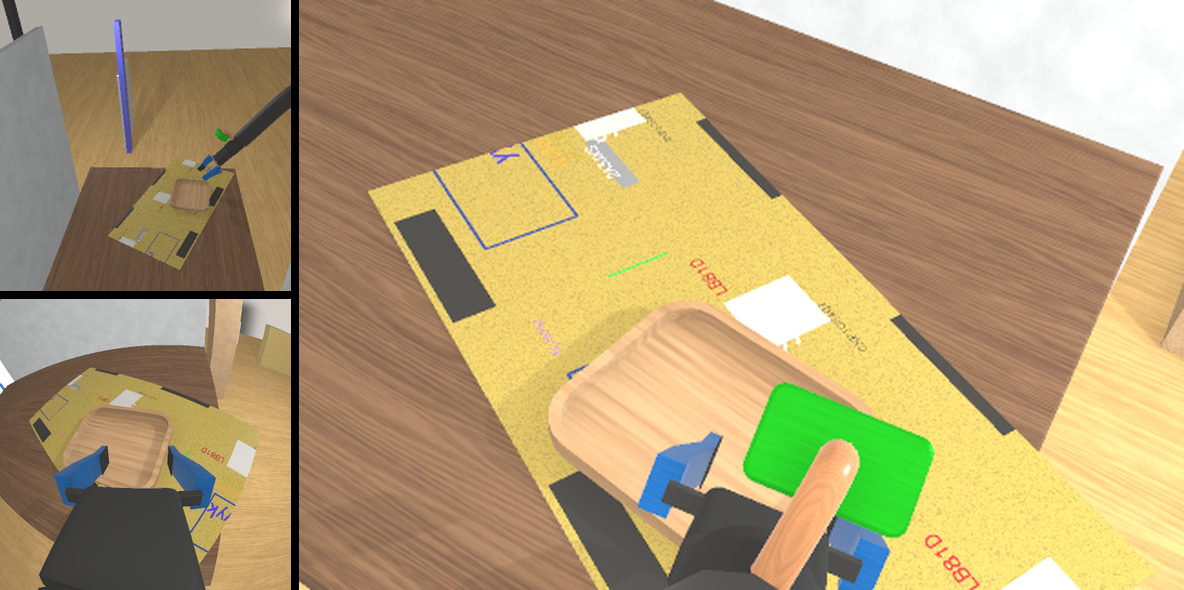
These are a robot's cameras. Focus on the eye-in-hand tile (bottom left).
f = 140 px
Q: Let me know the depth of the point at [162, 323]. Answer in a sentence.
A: The depth of the point at [162, 323] is 41.6 cm.
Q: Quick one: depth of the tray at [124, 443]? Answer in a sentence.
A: In this image, the depth of the tray at [124, 443] is roughly 22.8 cm.
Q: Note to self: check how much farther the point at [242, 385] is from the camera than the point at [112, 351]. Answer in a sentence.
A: Measured from the camera, the point at [242, 385] sits behind the point at [112, 351] by 90.6 cm.
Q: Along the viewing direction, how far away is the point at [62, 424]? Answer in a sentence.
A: The distance between the lens and the point at [62, 424] is 28.6 cm.
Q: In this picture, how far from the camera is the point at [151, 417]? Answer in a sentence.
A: The depth of the point at [151, 417] is 24.7 cm.
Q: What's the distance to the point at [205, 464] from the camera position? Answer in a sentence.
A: The point at [205, 464] has a depth from the camera of 19.2 cm.
